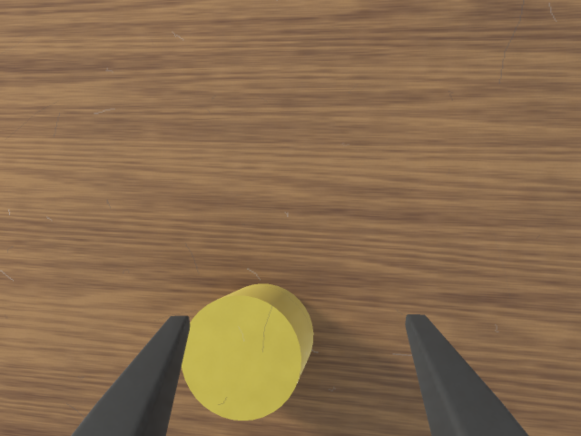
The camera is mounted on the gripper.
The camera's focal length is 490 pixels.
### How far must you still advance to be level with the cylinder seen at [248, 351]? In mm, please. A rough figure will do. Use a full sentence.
The gripper's remaining advance to be level with the cylinder seen at [248, 351] is 17 mm.

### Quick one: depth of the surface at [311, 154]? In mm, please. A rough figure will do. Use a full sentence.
The range from the camera to the surface at [311, 154] is 211 mm.

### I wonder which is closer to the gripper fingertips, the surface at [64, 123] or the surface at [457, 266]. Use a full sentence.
Weighing the surface at [64, 123] against the surface at [457, 266], the one closer to the hand is the surface at [457, 266].

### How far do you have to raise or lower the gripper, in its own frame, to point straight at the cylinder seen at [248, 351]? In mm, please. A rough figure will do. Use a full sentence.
The gripper-frame vertical offset from the gripper line to the cylinder seen at [248, 351] comes out to 29 mm down.

